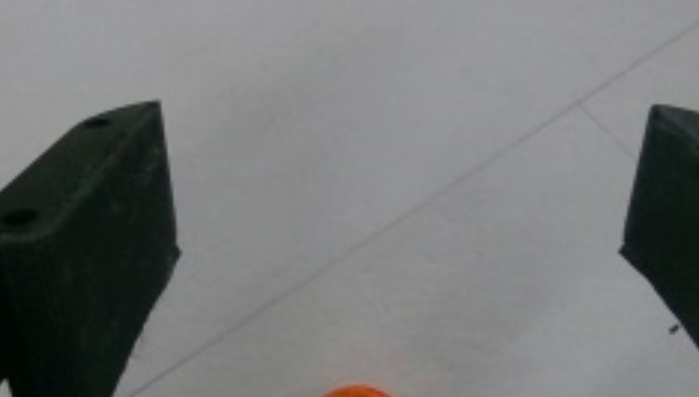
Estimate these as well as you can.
Can you tell if pixel (578,61) is more than 97mm away from the camera? yes
Depth of pixel (679,85) from the viewer? 190mm
Estimate how far pixel (679,85) lies from pixel (640,111) in the physical scene. 16mm
Okay, pixel (16,299) versus pixel (171,332): which one's closer to the camera? pixel (16,299)
Can you tell me whether pixel (640,111) or pixel (667,252) is closer to the camera? pixel (667,252)
